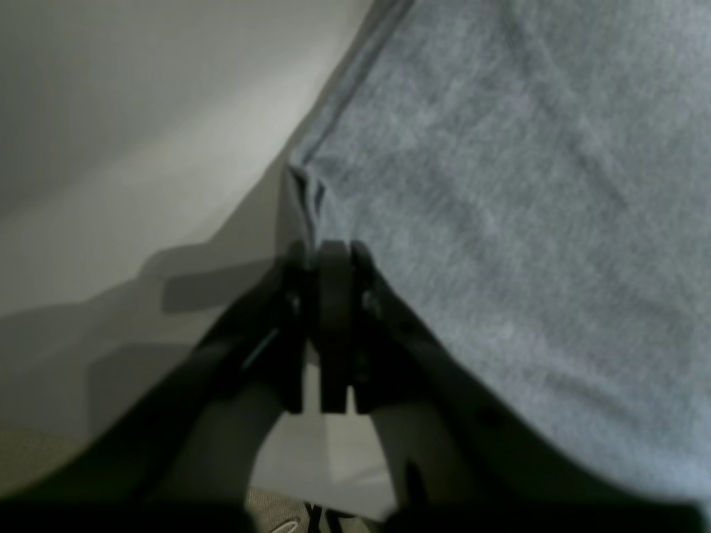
Input: what is distance of the point at column 199, row 226 to the camera
Output: 13 centimeters
Input: If you stretched a string from the point at column 622, row 173 straight to the point at column 682, row 58, how long would it be?
Output: 7 centimeters
Input: I want to know how far the point at column 622, row 173 is from the camera.
Output: 21 centimeters
Input: Taking the point at column 67, row 189 as the reference, how far behind it is the point at column 612, row 247 in depth?
Output: 11 centimeters
Input: Need to know if the point at column 658, row 426 is further from the camera than the point at column 536, row 254. Write 1 for yes and 0 for no.
Output: 1
Input: What's the distance from my viewpoint to the point at column 682, row 58?
Output: 22 centimeters
